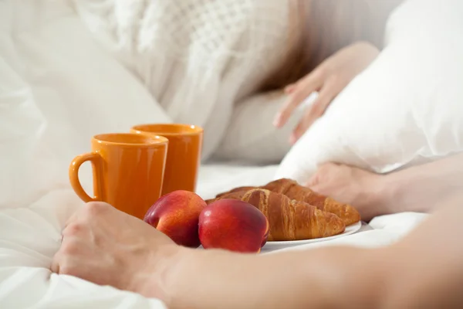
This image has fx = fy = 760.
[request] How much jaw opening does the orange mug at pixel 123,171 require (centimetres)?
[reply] 11.0 cm
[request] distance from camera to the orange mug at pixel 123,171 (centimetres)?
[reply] 87.0 cm
